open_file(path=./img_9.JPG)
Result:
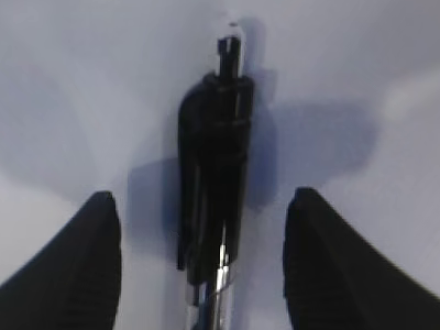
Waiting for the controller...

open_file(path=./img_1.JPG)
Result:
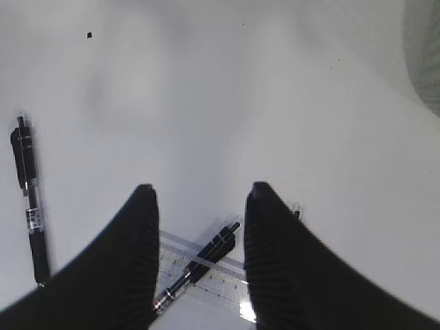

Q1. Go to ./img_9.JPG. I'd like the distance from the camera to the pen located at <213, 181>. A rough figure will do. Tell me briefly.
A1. Approximately 12 cm.

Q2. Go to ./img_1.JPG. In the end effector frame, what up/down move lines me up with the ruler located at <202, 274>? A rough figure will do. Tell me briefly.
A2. 18 cm down in the tool frame.

